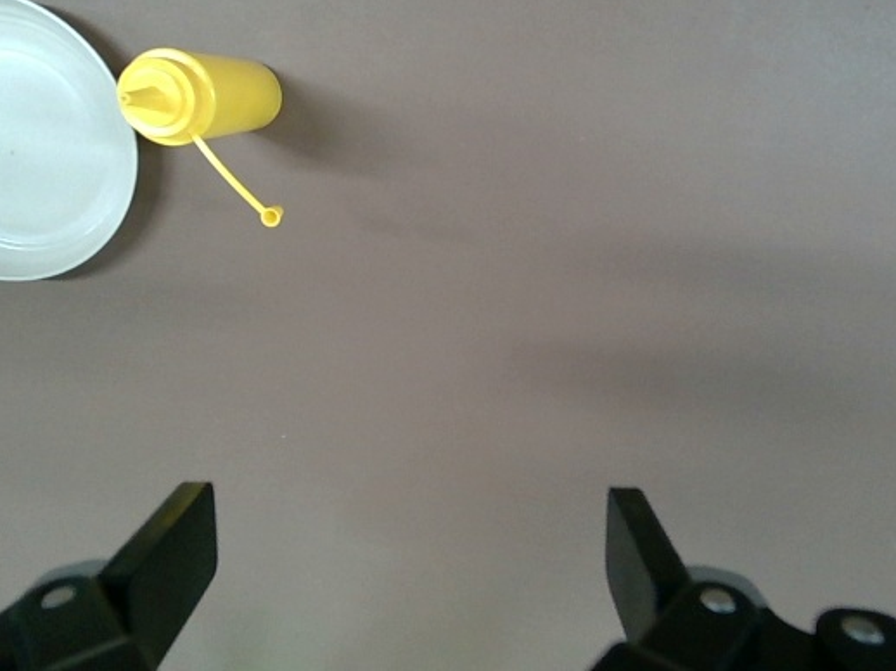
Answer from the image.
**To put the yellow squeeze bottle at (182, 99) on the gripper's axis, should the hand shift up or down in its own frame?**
You'd move up.

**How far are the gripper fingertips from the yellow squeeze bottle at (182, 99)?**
That's about 24.3 cm.

